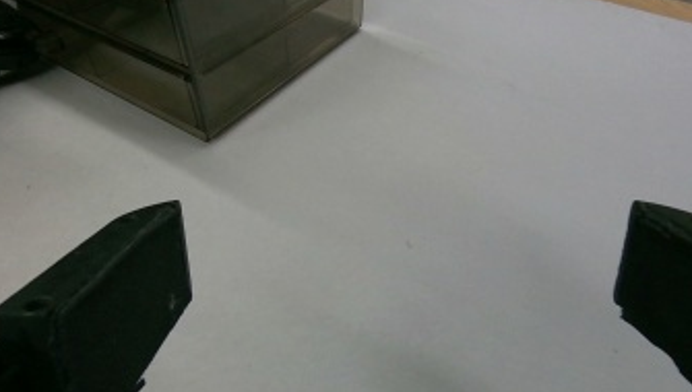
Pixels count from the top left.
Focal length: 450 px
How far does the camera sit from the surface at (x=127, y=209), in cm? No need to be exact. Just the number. 18
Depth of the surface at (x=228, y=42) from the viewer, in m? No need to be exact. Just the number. 0.19
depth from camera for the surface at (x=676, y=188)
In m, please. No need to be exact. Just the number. 0.19
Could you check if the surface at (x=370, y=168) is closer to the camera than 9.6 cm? nope
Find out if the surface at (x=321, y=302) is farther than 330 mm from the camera nope
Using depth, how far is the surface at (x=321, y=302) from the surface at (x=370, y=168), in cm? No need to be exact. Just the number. 7
